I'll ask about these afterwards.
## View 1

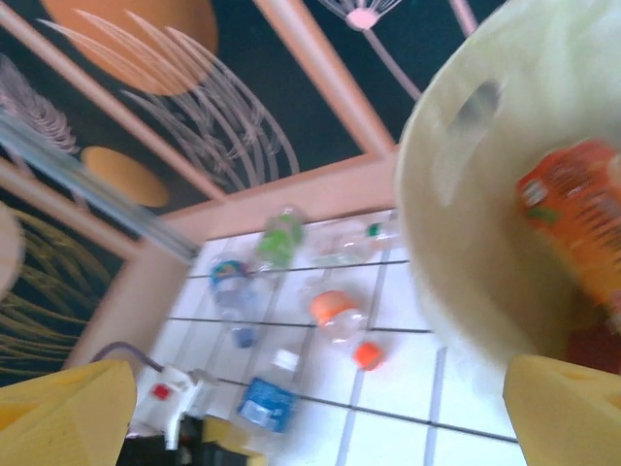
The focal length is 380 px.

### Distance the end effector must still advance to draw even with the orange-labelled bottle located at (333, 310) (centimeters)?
32.6 cm

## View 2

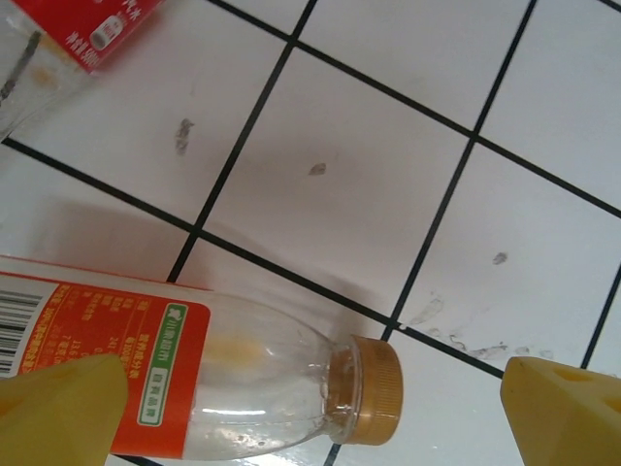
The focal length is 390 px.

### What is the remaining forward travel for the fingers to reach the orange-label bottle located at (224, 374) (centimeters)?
1.7 cm

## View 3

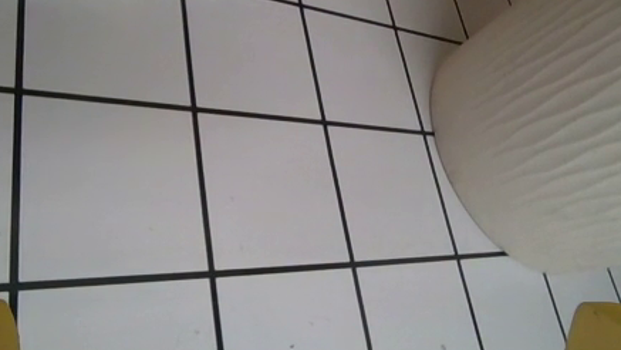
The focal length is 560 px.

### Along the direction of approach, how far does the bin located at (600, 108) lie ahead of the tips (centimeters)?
23.6 cm

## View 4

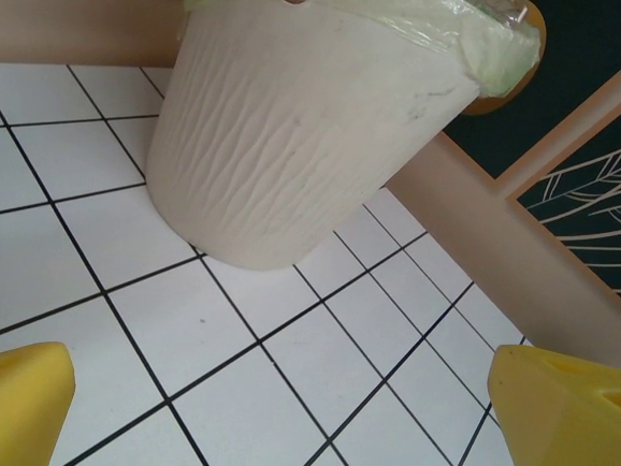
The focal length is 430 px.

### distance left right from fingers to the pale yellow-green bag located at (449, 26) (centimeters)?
10.3 cm right

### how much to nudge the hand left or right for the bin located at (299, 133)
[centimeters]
1.4 cm right

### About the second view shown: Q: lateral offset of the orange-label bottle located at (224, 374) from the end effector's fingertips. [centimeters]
2.8 cm left

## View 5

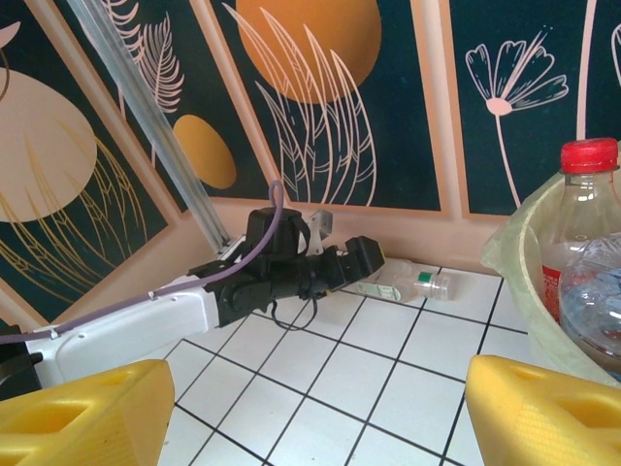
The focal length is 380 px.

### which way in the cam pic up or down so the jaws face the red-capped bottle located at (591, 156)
up

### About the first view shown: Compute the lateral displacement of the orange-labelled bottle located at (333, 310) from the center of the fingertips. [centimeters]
2.7 cm right

